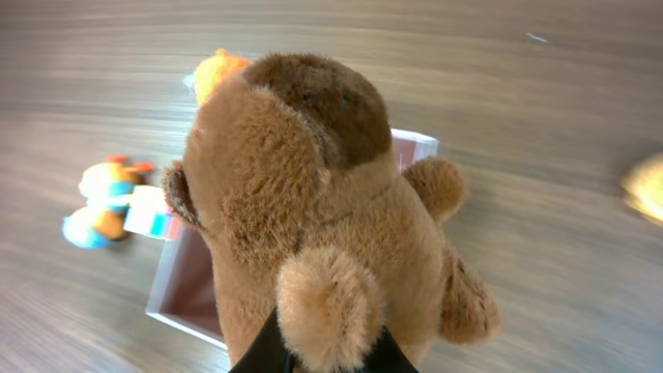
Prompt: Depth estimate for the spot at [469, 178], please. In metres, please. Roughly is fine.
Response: Close to 0.32 metres.

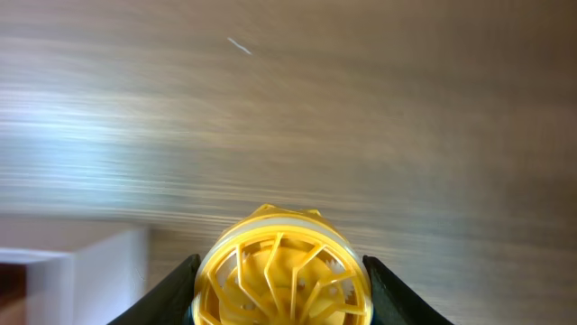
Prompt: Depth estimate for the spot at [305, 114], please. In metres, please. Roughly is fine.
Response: Close to 0.23 metres.

